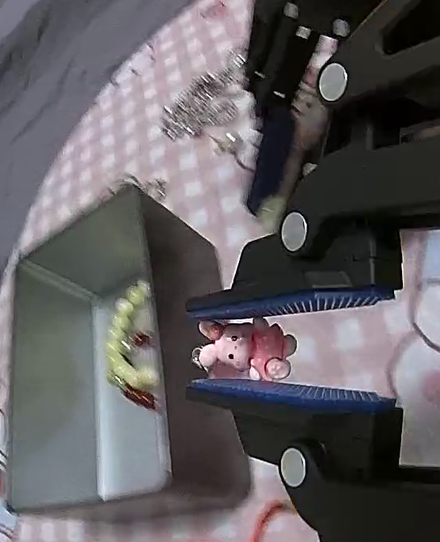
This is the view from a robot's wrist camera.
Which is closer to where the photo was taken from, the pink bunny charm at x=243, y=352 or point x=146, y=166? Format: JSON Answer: {"estimate": "pink bunny charm at x=243, y=352"}
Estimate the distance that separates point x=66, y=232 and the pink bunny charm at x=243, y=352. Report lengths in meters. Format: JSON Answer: {"estimate_m": 0.156}
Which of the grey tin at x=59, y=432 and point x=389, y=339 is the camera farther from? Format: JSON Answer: {"estimate": "grey tin at x=59, y=432"}
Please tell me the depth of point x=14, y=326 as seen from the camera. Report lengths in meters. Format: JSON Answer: {"estimate_m": 0.239}
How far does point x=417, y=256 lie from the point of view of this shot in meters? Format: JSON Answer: {"estimate_m": 0.209}
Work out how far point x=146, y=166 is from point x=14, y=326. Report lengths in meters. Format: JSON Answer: {"estimate_m": 0.155}
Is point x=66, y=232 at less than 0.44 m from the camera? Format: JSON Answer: {"estimate": true}
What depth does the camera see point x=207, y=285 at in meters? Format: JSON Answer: {"estimate_m": 0.245}
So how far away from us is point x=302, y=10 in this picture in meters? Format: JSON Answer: {"estimate_m": 0.191}
